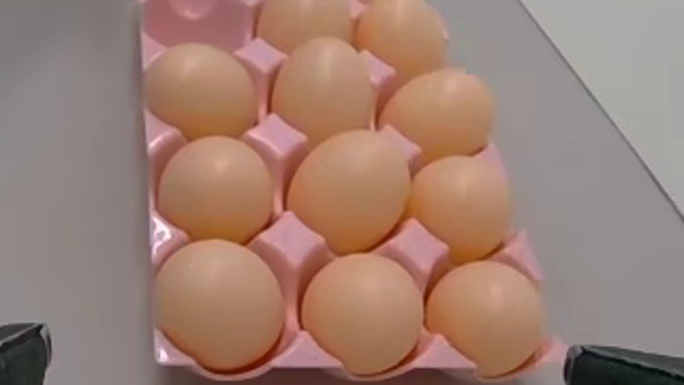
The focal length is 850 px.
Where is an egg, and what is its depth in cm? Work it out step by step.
Pixel: (219, 298)
Edge pixels: (172, 255), (268, 352)
Size in the image = √((268 - 172)² + (352 - 255)²) = 136 px
Actual size ≈ 4.2 cm
Distance = focal length · actual size / size in the image = 850 · 4.2 / 136 = 26.2 cm
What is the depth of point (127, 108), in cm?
36.0
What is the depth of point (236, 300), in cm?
25.5
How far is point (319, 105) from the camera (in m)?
0.32
